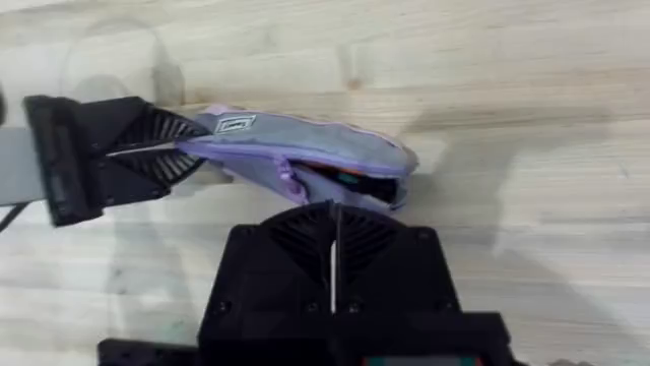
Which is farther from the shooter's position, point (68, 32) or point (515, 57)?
point (68, 32)

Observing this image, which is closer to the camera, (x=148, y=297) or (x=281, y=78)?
(x=281, y=78)

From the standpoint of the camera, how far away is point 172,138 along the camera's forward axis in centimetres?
31.1

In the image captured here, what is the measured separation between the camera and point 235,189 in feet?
1.37

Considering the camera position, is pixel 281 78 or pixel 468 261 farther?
pixel 281 78

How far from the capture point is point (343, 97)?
1.241ft

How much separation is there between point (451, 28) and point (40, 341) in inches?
25.62

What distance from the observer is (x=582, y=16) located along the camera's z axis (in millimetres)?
322

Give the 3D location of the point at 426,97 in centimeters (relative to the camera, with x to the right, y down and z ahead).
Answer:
(9.3, -7.8, 35.9)

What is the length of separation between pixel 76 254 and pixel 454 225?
46.9 cm

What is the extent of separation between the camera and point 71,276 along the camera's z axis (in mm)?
487

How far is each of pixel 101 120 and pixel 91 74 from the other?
0.21 metres

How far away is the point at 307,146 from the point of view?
29.2cm

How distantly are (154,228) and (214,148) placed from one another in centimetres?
19.9

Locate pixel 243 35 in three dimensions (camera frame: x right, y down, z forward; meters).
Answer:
(-0.093, -0.153, 0.399)

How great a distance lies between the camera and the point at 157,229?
1.467ft

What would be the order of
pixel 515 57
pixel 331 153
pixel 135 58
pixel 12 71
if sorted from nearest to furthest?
pixel 331 153
pixel 515 57
pixel 135 58
pixel 12 71

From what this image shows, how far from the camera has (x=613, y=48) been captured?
1.042 feet

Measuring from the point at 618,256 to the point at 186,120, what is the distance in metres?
0.40

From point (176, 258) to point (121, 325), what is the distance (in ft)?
0.42

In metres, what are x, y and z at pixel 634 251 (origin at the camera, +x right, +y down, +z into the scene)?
(0.268, 0.065, 0.326)

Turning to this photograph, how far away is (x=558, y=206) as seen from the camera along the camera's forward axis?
338 millimetres

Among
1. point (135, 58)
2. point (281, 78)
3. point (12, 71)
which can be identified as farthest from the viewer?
point (12, 71)
